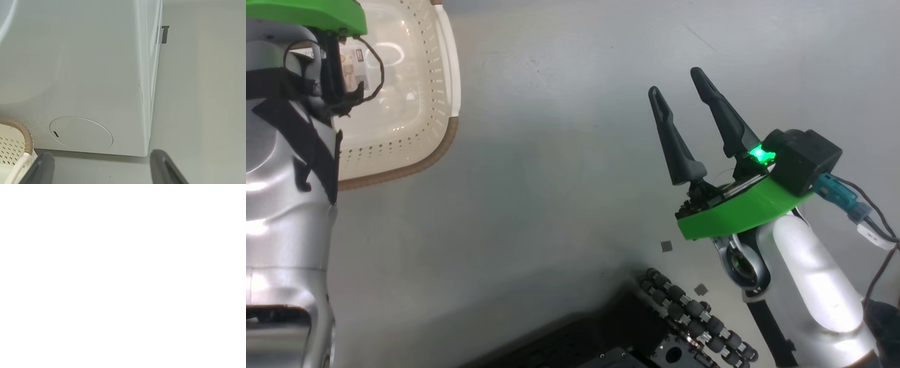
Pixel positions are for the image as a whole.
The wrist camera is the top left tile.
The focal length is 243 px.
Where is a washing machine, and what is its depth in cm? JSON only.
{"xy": [74, 49], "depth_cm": 25.7}
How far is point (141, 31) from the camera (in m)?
0.236
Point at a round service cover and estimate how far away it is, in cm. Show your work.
Pixel: (81, 133)
Endpoints: (49, 131), (112, 136)
Size in pixels = √((112 - 49)² + (136 - 131)²) = 63 px
Actual size ≈ 10.8 cm
Distance = focal length · actual size / size in pixels = 243 · 10.8 / 63 = 41.7 cm
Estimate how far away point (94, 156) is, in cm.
47.6
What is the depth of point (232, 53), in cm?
57.1
